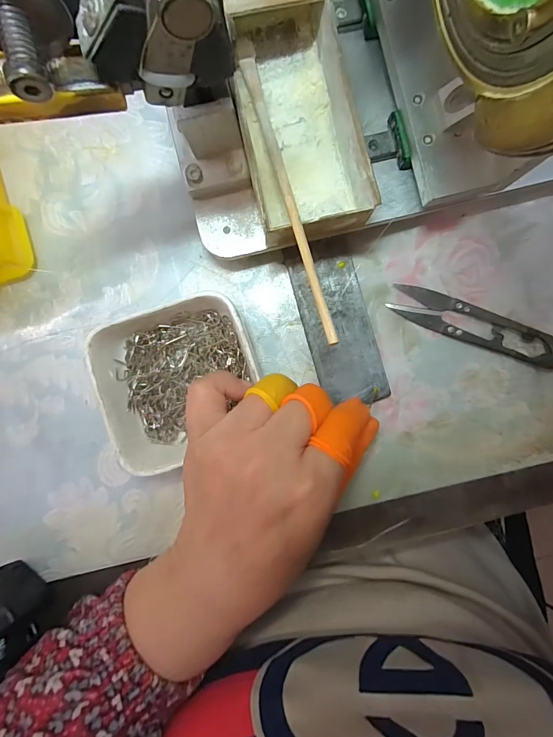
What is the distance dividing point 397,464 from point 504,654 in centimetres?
9.9

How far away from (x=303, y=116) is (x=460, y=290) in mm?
130

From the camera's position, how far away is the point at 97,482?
225 millimetres

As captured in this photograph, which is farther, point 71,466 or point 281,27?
point 71,466

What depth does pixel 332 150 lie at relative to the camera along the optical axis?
177 millimetres

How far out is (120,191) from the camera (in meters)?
0.21

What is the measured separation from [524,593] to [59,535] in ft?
1.11

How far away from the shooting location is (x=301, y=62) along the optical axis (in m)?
0.17

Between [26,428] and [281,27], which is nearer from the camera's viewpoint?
[281,27]

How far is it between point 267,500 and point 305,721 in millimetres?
91

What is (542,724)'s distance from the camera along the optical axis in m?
0.16

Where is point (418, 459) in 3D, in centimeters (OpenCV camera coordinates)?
(8.5, 5.2, 21.4)

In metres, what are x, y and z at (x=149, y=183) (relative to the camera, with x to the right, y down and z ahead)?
(-0.074, -0.110, 0.207)

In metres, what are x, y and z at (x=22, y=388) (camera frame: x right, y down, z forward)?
(-0.146, 0.010, 0.220)

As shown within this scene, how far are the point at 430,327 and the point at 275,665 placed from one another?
0.616 feet

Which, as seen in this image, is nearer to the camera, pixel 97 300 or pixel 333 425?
pixel 333 425

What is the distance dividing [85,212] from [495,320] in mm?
248

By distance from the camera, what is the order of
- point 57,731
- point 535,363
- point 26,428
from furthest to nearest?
point 26,428
point 535,363
point 57,731

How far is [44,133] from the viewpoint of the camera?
206 mm

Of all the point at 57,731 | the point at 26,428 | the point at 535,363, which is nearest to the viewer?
the point at 57,731

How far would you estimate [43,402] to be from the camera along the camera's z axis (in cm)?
22.0

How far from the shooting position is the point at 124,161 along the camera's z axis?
207mm

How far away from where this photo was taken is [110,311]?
0.702 feet
